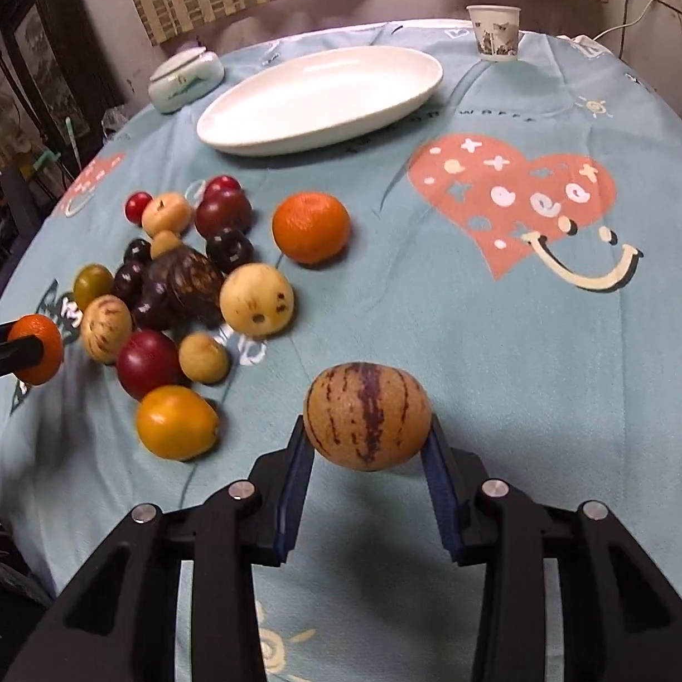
- Would a right-to-left scan of this photo reach the dark fruit at pixel (x=149, y=357) before the orange at pixel (x=310, y=226)? Answer in JSON.
- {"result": "no"}
- To decrease the gap between the dark fruit at pixel (x=149, y=357) and the orange at pixel (x=310, y=226) by moving only the dark fruit at pixel (x=149, y=357), do I sweep it left or right in the image? Answer in JSON.
- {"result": "right"}
